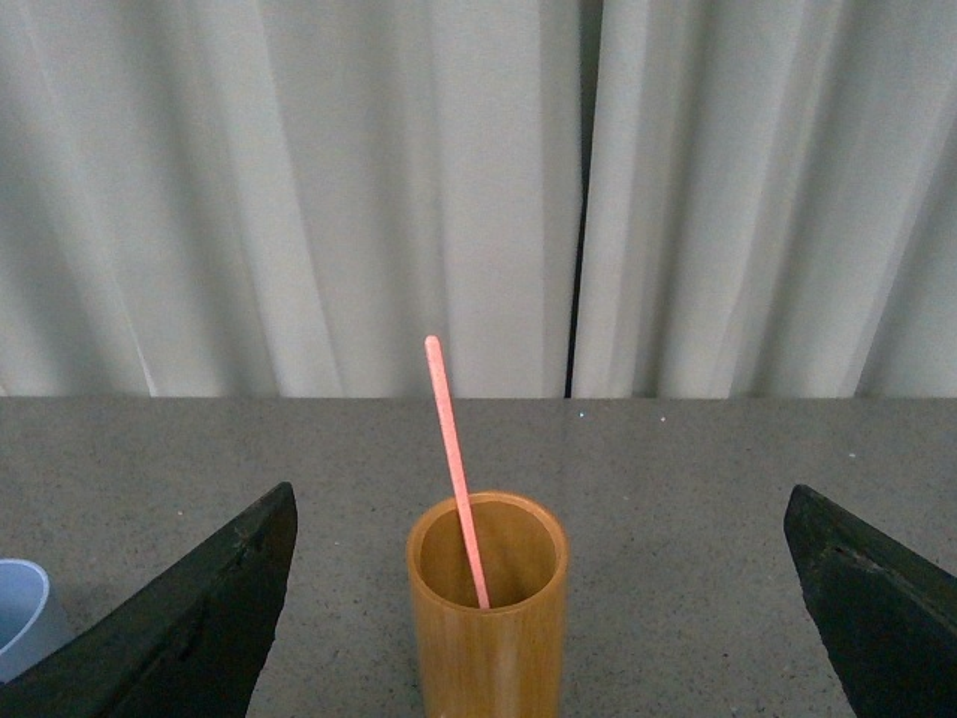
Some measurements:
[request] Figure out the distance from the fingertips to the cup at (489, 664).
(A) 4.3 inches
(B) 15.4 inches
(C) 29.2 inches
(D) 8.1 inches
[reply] (D)
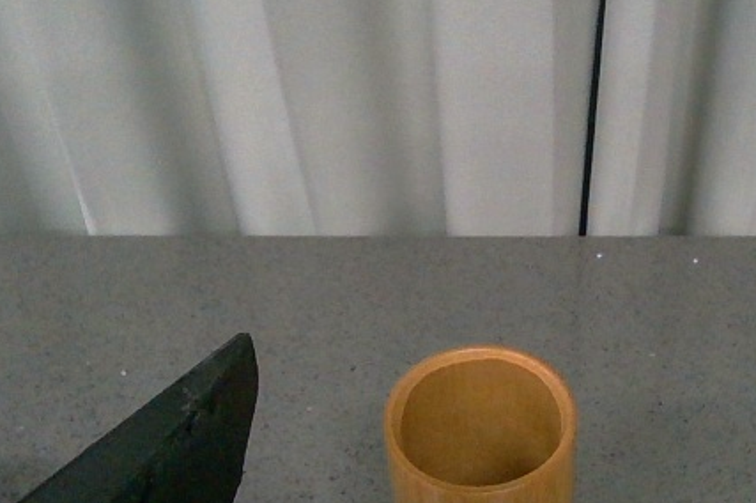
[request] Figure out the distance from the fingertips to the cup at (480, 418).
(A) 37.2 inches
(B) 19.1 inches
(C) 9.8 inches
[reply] (C)
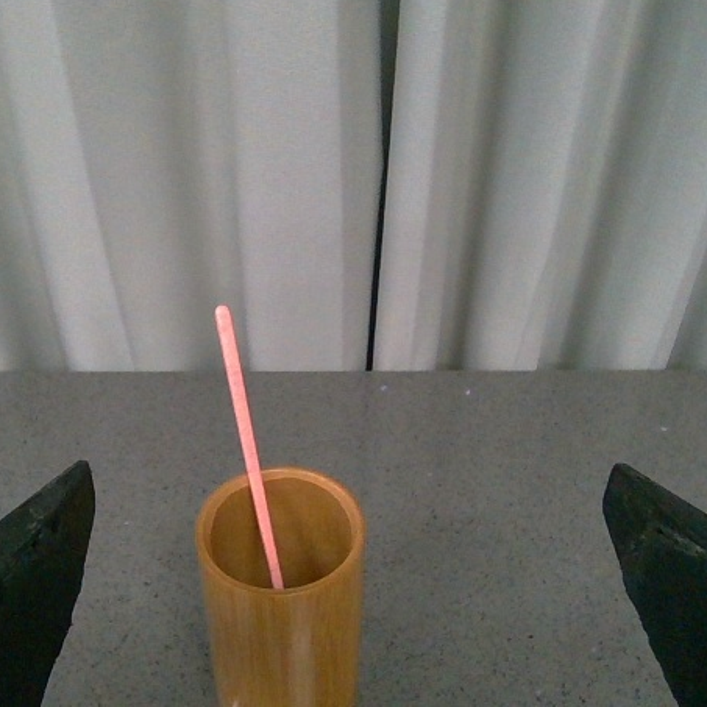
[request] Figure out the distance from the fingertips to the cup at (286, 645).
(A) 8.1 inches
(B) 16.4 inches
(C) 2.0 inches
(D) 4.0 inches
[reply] (A)
